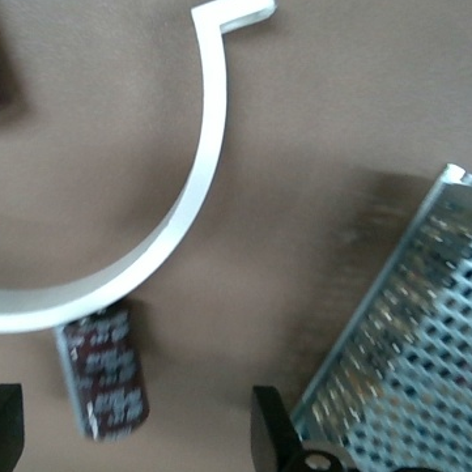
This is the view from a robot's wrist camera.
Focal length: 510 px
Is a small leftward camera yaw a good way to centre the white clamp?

yes

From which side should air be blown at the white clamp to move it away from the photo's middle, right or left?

right

